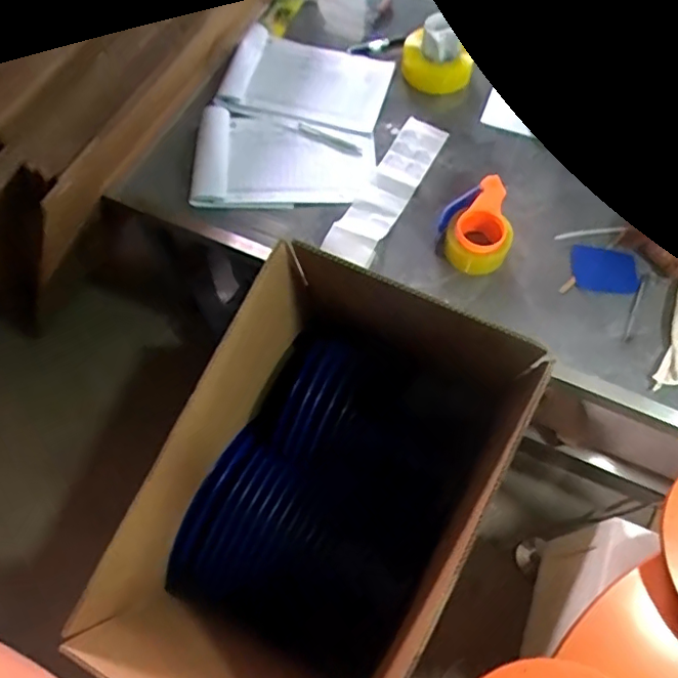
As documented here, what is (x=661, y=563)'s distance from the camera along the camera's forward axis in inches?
27.71

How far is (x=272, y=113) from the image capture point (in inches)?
45.10

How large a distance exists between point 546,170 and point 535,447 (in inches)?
22.18

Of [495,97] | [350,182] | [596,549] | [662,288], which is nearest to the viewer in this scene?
[596,549]

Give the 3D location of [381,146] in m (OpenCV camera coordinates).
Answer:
(0.082, -0.368, 1.111)

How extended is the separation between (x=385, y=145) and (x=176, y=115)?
434mm

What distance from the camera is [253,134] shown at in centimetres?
111.2

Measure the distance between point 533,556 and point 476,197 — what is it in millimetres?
706

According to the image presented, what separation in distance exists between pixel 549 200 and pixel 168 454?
757mm

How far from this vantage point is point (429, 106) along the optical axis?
1188mm

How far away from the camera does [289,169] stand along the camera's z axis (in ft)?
3.528

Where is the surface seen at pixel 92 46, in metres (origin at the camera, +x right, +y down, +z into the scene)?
(-0.425, -0.505, 1.000)

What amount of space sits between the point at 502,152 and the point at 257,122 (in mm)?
473

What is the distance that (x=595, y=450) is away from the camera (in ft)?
4.002

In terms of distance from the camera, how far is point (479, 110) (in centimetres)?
115.1

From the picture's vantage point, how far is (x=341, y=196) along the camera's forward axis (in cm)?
102.9

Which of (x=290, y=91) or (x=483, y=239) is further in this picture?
(x=290, y=91)

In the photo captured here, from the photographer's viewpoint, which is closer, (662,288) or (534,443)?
(662,288)

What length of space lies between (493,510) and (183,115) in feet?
3.330

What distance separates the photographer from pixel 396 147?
1110 mm

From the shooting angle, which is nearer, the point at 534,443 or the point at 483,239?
the point at 483,239

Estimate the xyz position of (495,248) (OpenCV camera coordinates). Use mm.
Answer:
(256, -149, 951)

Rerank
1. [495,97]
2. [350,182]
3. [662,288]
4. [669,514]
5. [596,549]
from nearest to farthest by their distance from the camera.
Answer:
[669,514] < [596,549] < [662,288] < [350,182] < [495,97]
